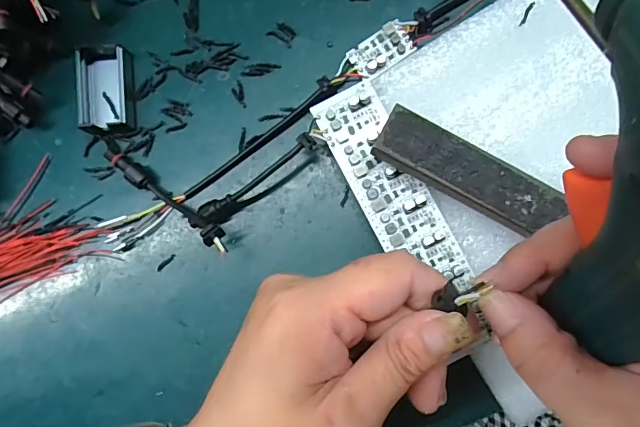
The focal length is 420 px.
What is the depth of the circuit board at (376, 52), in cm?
27.3
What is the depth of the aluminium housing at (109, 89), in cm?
27.0
